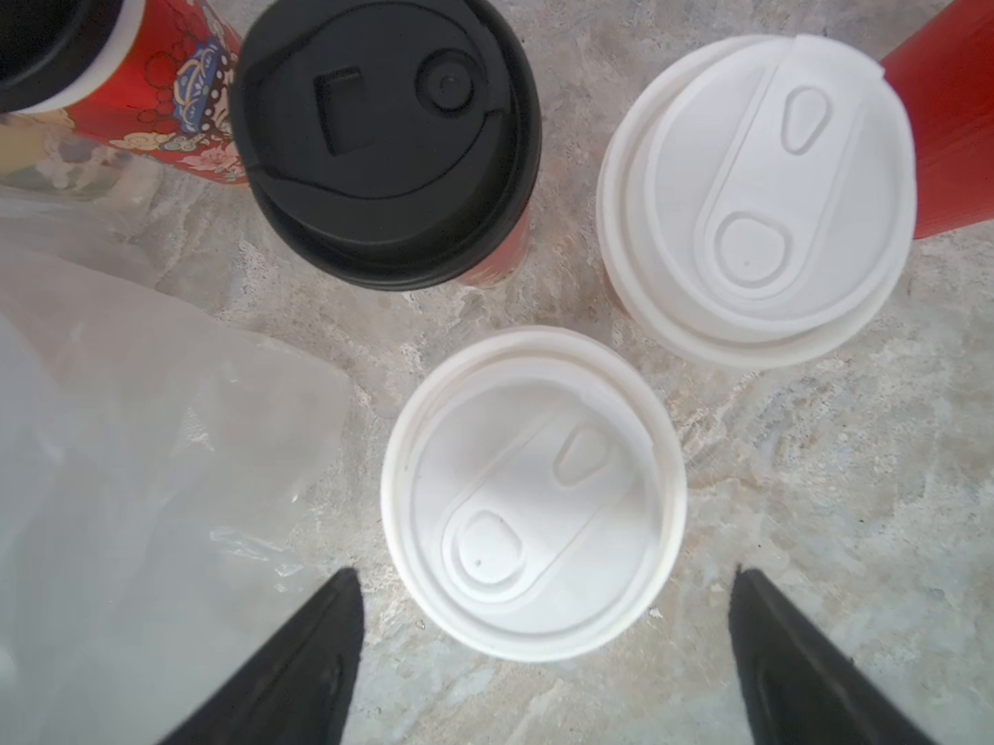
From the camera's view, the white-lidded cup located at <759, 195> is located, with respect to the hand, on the right.
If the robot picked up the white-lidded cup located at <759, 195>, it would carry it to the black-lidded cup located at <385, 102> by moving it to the left in the frame.
